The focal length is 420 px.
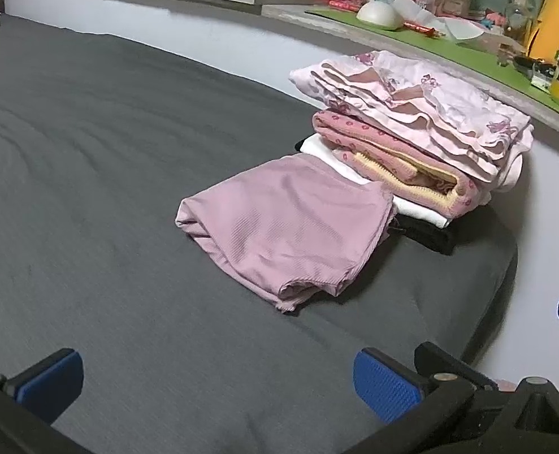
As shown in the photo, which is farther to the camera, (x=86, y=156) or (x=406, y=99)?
(x=86, y=156)

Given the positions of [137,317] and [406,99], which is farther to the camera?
[406,99]

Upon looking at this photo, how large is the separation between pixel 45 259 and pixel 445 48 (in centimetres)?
57.6

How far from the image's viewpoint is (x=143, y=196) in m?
0.416

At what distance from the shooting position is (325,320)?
0.317 metres

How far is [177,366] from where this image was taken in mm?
267

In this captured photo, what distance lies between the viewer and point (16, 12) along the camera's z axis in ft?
4.369

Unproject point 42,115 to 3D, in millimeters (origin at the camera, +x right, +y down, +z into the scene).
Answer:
(-354, -177, 549)

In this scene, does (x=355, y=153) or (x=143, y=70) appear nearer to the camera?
(x=355, y=153)

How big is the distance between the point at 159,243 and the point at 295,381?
0.175 meters

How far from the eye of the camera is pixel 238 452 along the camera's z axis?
0.734 feet

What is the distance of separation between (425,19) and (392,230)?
42.5 centimetres

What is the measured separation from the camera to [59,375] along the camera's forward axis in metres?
0.100

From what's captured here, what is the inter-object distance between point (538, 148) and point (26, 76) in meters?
0.885

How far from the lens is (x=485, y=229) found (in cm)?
45.7

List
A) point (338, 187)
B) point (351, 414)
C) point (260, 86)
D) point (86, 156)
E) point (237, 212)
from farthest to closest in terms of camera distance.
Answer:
point (260, 86) > point (86, 156) > point (338, 187) > point (237, 212) > point (351, 414)

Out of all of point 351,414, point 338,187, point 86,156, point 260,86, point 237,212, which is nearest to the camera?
point 351,414

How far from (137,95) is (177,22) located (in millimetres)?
272

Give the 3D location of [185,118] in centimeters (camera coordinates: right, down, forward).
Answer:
(-12.9, -15.4, 56.6)

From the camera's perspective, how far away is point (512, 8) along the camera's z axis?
28.97 inches

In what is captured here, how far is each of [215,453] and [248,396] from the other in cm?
4.6

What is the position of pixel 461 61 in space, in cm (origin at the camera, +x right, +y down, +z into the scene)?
(24.6, -21.7, 48.9)

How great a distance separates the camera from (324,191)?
0.393 meters
